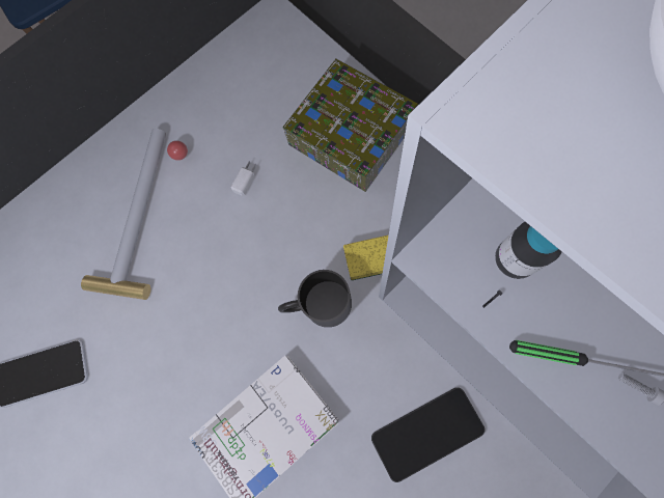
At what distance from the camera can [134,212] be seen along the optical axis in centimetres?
80.3

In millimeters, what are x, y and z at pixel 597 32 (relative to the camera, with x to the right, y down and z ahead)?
(130, -106, 227)

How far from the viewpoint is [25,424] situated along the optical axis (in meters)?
0.749

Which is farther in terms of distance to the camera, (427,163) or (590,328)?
(590,328)

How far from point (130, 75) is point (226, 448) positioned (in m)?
0.663

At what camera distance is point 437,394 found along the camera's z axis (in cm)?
71.5

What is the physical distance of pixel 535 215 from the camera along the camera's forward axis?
0.676ft

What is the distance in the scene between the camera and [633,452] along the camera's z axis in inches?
16.67

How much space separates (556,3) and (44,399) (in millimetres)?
867

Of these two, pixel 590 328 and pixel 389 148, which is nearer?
pixel 590 328

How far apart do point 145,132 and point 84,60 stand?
155 mm

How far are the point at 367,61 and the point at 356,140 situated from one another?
10.37 inches

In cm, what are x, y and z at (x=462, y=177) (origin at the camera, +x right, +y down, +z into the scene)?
(12.4, -6.8, 44.2)

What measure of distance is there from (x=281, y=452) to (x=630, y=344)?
1.568 feet

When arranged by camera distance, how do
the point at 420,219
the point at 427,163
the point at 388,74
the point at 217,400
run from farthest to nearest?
1. the point at 388,74
2. the point at 217,400
3. the point at 420,219
4. the point at 427,163

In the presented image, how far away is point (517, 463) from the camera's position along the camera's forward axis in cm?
68.3

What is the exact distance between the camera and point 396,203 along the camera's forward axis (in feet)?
1.098

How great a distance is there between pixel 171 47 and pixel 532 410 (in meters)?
0.873

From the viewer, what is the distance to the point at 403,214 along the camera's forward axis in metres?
0.346

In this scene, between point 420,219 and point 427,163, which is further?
point 420,219

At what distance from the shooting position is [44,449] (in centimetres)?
73.6

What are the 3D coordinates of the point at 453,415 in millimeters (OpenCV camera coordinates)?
(184, 251, 698)

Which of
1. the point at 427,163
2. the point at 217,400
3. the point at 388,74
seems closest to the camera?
the point at 427,163
